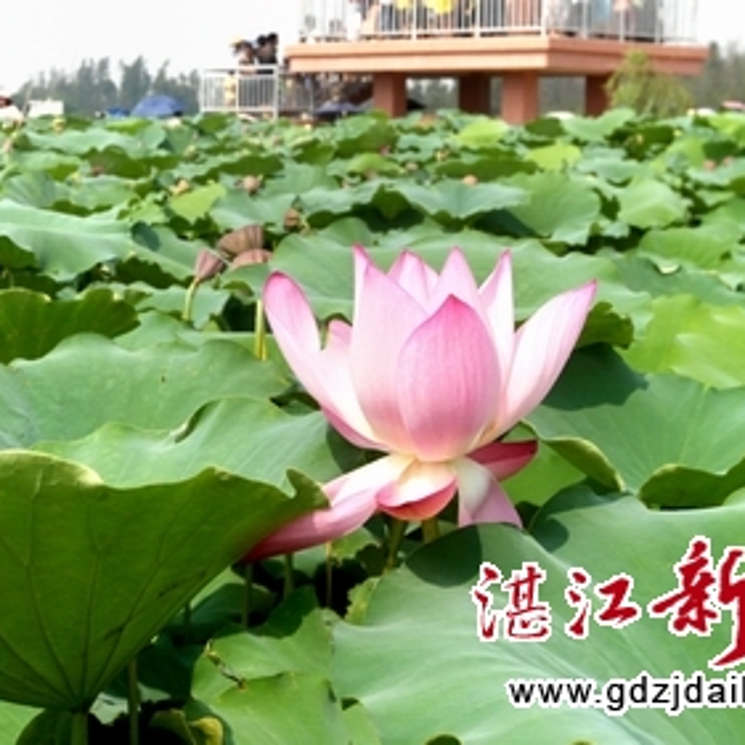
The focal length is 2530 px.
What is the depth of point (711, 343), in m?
1.54
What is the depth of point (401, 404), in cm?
138.6
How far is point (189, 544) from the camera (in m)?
1.37
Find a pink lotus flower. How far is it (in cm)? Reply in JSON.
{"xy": [422, 388], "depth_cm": 138.4}
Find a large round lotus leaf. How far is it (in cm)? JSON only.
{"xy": [38, 563], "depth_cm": 136.6}
